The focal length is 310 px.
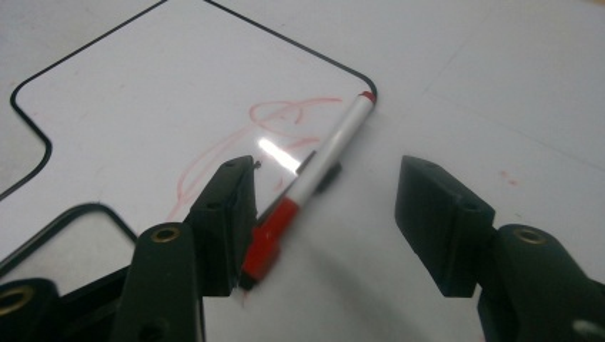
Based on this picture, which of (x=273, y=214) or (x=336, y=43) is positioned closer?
(x=273, y=214)

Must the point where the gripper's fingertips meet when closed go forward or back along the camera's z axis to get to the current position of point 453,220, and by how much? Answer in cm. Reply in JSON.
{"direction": "back", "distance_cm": 3.7}

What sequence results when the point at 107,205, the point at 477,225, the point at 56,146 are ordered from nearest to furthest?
the point at 477,225
the point at 107,205
the point at 56,146

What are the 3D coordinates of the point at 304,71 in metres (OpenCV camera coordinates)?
(0.002, -0.066, 0.206)

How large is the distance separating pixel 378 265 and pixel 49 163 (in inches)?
7.58

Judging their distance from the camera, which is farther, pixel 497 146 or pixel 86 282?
pixel 497 146

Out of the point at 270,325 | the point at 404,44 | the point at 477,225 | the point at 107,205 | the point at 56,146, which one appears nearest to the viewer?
the point at 477,225

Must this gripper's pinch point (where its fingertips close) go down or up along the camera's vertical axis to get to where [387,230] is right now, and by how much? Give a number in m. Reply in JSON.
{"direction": "down", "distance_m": 0.023}

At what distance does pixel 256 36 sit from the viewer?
0.23 metres

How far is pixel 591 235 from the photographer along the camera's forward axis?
14.5 centimetres

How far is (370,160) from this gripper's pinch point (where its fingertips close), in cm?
6.8

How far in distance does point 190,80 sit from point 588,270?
0.24m

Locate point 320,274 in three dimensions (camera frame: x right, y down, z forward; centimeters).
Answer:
(0.8, 4.8, 14.2)

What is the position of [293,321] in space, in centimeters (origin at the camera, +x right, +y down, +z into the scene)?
(-0.4, 6.5, 13.3)

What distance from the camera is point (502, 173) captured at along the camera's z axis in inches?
6.45

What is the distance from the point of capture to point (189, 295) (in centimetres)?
5.4

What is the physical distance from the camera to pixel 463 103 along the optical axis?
18.9 cm

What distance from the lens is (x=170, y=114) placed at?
0.19m

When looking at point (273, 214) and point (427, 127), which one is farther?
point (427, 127)

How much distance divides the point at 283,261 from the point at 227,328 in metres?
0.04

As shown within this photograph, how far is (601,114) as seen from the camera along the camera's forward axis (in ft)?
0.59

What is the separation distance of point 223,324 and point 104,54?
8.31 inches

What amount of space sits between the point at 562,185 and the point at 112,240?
23.2 cm

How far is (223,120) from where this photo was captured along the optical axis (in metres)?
0.19

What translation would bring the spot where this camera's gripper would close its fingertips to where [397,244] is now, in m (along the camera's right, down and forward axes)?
(0.037, 0.029, 0.035)

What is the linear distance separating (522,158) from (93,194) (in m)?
0.23

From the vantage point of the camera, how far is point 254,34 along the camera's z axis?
0.753ft
